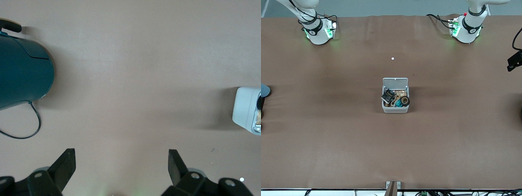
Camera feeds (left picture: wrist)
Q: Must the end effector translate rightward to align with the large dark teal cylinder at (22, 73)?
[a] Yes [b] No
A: b
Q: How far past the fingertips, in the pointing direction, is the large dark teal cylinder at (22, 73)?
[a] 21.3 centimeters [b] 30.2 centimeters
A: b
